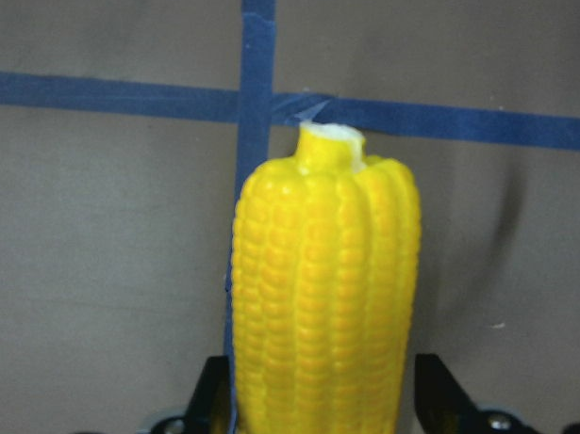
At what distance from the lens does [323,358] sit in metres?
0.106

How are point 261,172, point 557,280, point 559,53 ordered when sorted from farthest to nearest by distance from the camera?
point 557,280
point 559,53
point 261,172

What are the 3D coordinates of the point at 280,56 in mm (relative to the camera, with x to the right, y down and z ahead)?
(-3, -49, 131)

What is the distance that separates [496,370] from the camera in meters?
0.160

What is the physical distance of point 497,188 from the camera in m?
0.141

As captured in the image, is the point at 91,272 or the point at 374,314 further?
the point at 91,272

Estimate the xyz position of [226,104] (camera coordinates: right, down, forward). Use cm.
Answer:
(-2.0, -3.5, 13.5)

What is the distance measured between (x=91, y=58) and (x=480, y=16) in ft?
0.384

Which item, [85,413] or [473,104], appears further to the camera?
[85,413]

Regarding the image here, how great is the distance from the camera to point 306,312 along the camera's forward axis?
10.2 cm

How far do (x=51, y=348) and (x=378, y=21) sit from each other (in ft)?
0.521

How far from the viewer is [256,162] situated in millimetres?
140

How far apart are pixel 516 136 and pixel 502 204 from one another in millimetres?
22

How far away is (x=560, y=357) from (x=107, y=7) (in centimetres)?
19.2

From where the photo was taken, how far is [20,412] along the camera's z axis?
168 millimetres

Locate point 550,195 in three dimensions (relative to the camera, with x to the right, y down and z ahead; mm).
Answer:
(85, -7, 141)

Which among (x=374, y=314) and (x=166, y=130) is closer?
(x=374, y=314)

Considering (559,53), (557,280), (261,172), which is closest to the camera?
(261,172)

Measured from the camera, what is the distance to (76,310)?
15.6 centimetres

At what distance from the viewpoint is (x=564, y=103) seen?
133 millimetres

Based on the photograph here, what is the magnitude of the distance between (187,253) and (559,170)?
0.125 metres

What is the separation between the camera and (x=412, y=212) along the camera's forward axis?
0.350 feet

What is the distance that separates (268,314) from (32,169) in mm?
95
